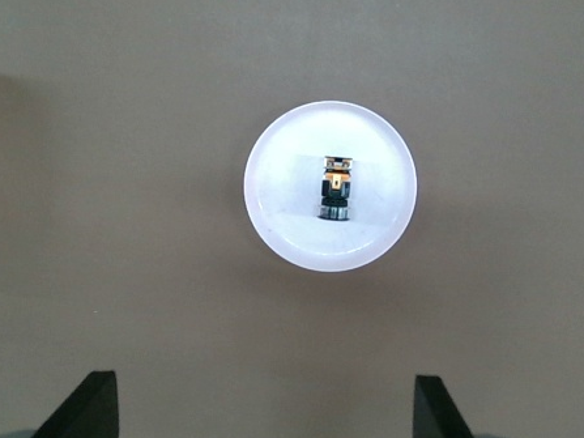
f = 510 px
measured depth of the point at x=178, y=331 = 61.2 cm
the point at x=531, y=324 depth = 57.1 cm
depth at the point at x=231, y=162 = 56.5 cm
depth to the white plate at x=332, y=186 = 52.7 cm
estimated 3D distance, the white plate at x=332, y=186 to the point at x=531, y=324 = 28.1 cm
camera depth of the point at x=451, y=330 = 58.1 cm
